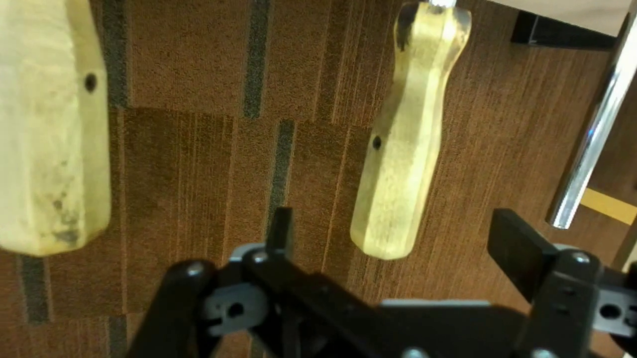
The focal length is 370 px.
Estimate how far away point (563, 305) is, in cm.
8.7
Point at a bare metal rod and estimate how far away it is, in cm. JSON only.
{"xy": [597, 124], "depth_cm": 24.0}
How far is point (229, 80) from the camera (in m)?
0.898
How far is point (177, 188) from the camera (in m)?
0.933
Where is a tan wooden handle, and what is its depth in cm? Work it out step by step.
Position in the image: (405, 149)
Endpoints: (375, 119), (441, 136)
Apparent span = √((441 - 375)² + (136 - 119)²) = 68 px
True span ≈ 3.3 cm
Distance = focal length × true span / apparent span = 370 × 3.3 / 68 = 18.0 cm
